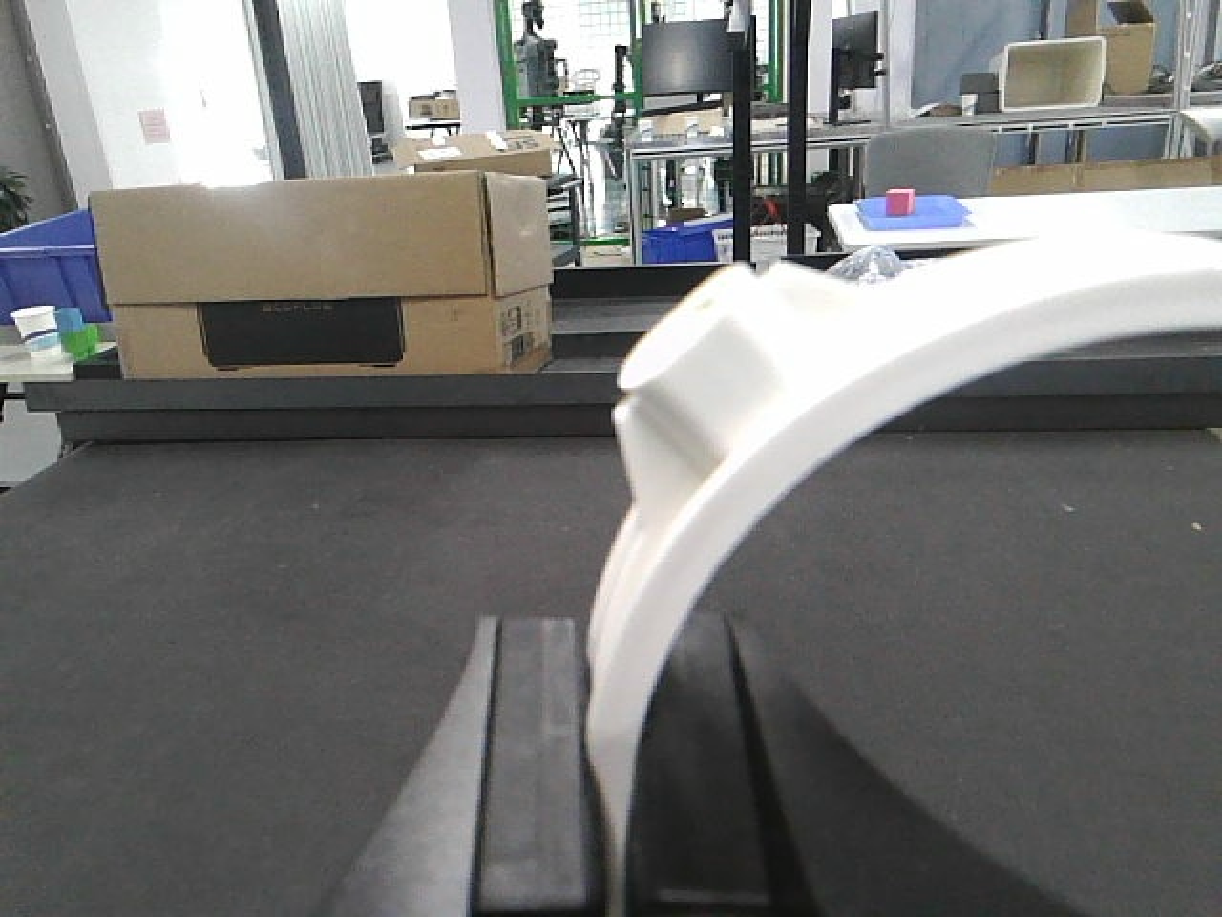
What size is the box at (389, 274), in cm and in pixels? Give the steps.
Real size ≈ 50.3 cm
Endpoints: (106, 283), (551, 270)
Size in the image = √((551 − 106)² + (283 − 270)²) = 445 px
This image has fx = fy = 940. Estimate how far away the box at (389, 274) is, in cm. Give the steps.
Distance from the camera = focal length × real size / size in the image = 940 × 50.3 / 445 = 106.3 cm
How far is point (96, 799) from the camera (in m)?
0.571
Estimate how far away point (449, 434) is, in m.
1.056
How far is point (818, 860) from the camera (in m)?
0.069
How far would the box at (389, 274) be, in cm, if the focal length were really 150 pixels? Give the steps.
Distance from the camera = focal length × real size / size in the image = 150 × 50.3 / 445 = 17.0 cm
